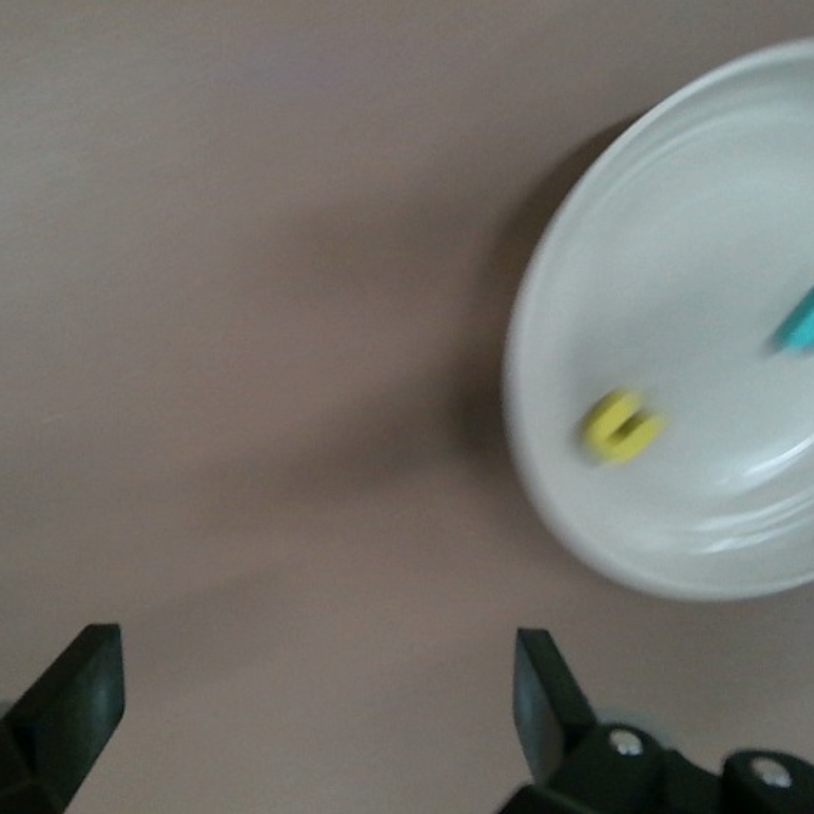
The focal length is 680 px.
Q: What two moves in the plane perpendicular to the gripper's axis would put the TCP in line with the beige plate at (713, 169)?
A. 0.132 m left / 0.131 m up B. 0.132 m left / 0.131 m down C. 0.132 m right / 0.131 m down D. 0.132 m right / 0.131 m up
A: D. 0.132 m right / 0.131 m up
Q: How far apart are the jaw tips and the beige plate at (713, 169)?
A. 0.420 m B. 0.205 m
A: B. 0.205 m
